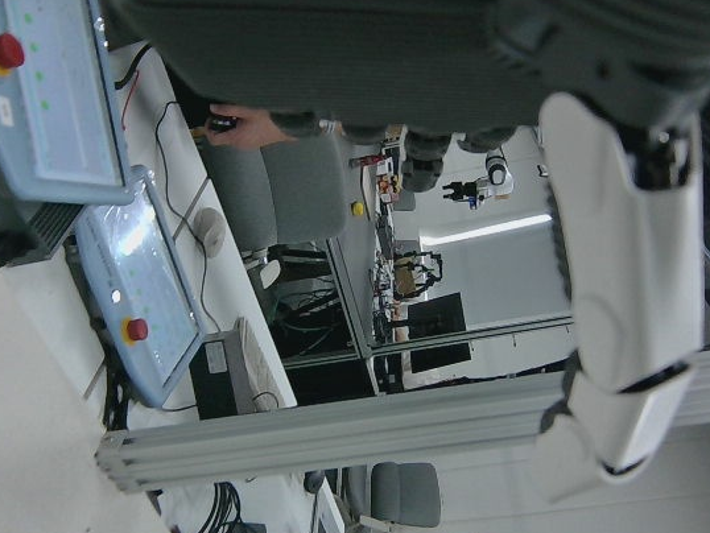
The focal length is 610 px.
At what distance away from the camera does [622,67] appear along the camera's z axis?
7.4 cm

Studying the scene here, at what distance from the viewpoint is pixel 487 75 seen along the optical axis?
0.279 feet

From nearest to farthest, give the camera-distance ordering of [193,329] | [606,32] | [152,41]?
[606,32]
[152,41]
[193,329]

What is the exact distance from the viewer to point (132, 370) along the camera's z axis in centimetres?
74.7

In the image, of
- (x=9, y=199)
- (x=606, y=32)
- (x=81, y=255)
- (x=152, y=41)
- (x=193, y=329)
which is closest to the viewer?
(x=606, y=32)

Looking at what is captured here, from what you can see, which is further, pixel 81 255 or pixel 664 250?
pixel 81 255

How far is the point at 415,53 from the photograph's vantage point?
81 mm

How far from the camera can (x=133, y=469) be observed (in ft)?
2.023

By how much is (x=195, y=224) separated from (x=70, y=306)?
371 mm

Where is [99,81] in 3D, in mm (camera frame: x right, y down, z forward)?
(-273, -199, 660)

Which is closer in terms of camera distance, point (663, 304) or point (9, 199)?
point (663, 304)

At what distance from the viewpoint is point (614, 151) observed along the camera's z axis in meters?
0.087

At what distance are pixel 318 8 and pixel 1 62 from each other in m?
0.543

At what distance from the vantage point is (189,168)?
1052 millimetres

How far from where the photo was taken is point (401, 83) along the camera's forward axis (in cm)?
8.8

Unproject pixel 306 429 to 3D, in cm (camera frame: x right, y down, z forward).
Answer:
(-4.5, 15.3, 57.1)

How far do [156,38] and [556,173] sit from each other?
0.207ft

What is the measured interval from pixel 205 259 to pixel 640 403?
3.246 feet

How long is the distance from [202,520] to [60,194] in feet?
1.788

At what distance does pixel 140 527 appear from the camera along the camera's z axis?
0.663 metres

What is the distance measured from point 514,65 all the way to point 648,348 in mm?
56

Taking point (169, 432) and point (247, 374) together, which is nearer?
point (169, 432)

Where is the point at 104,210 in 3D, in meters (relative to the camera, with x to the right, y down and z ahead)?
(-0.296, -0.066, 0.729)
